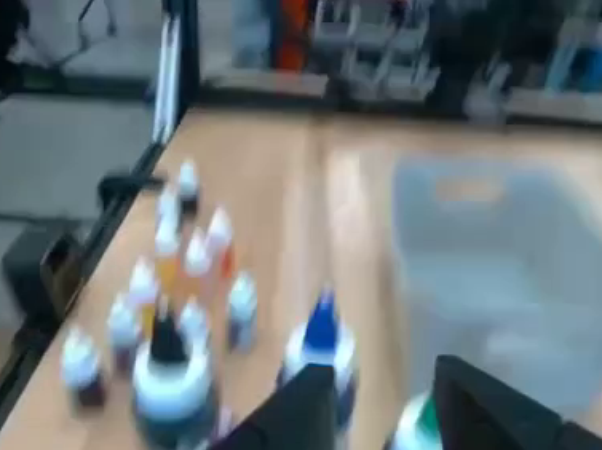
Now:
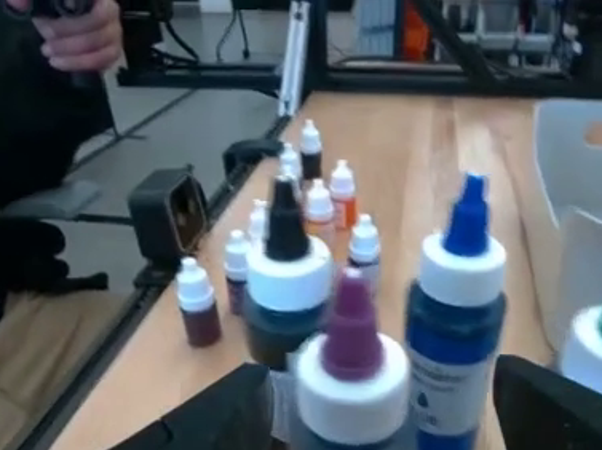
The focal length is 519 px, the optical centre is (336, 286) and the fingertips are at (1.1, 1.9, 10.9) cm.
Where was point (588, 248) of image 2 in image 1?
[425, 320]
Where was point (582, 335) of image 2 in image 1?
[402, 434]
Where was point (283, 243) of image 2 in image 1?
[162, 358]
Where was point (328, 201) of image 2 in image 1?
[205, 257]
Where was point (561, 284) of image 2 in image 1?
[409, 339]
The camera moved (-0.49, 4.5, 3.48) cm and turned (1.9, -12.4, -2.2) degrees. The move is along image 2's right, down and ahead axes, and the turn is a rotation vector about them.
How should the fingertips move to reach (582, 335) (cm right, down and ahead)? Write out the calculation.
Match in image 1: (402, 434)
Lens distortion: small
With the camera's turn undone = (402, 434) rotated by (-1.9, 12.4, 2.2) degrees = (516, 466)
Disparity in y = 466 - 335 = 131 px
Pixels from centre = 466 - 286 = 180 px
Depth = (focal length · move down - pixels from centre · move ahead) / disparity = (519 · 4.5 - 180 · 3.48) / 131 = (2335.5 - 626.4) / 131 = 1709.1 / 131 = 13.0 cm
Right of the camera = (x - centre x) · depth / focal length = (582 - 336) · 13.0 / 519 = 6.2 cm
Down from the camera = (y - centre y) · depth / focal length = (335 - 286) · 13.0 / 519 = 1.2 cm
Offset = (right, down, depth) - fingertips = (6.2, 1.2, 13.0) - (1.1, 1.9, 10.9) = (5.1, -0.7, 2.1) cm
Between the fingers? no
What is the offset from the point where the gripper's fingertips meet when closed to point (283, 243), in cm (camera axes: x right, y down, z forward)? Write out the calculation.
Match in image 1: (162, 358)
Lens distortion: small
With the camera's turn undone = (162, 358) rotated by (-1.9, 12.4, 2.2) degrees = (277, 368)
Disparity in y = 368 - 243 = 125 px
Pixels from centre = 368 - 286 = 82 px
Depth = (focal length · move down - pixels from centre · move ahead) / disparity = (519 · 4.5 - 82 · 3.48) / 125 = (2335.5 - 285.36) / 125 = 2050.14 / 125 = 16.4 cm
Right of the camera = (x - centre x) · depth / focal length = (283 - 336) · 16.4 / 519 = -1.7 cm
Down from the camera = (y - centre y) · depth / focal length = (243 - 286) · 16.4 / 519 = -1.4 cm
Offset = (right, down, depth) - fingertips = (-1.7, -1.4, 16.4) - (1.1, 1.9, 10.9) = (-2.8, -3.3, 5.5) cm
Between the fingers? no
